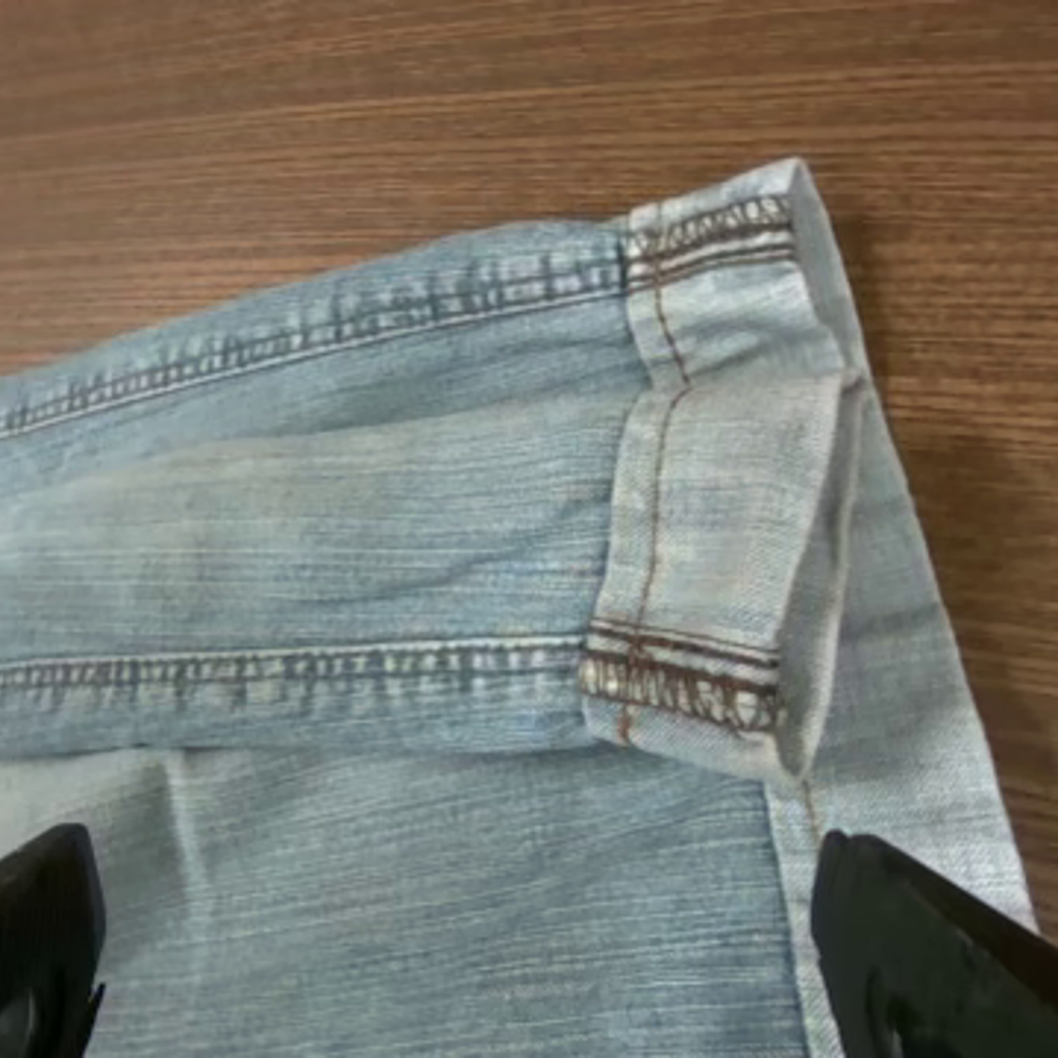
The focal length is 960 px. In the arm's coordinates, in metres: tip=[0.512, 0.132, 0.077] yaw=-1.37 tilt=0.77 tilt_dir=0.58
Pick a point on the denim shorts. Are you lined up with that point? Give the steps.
Denim shorts: at (283, 559)
Going straight down, the gripper lands at: (630, 841)
Offset right in the picture ≈ -0.067 m
Offset up in the picture ≈ 0.052 m
Picture right, in the arm's axes = (cos(yaw), sin(yaw)) = (cos(-1.37), sin(-1.37)) = (0.199, -0.980)
Picture up, in the arm's axes = (-sin(yaw), cos(yaw)) = (0.980, 0.199)
Move = offset right * picture right + offset up * picture up = -0.067 * (0.199, -0.980) + 0.052 * (0.980, 0.199) = (0.038, 0.076) m
Target = tip + move = (0.512, 0.132) + (0.038, 0.076) = (0.550, 0.208) m
Distance to move = sqrt(0.038^2 + 0.076^2) = 0.085 m
Lined up (within 0.02 m)? 0.085 >= 0.02, so no
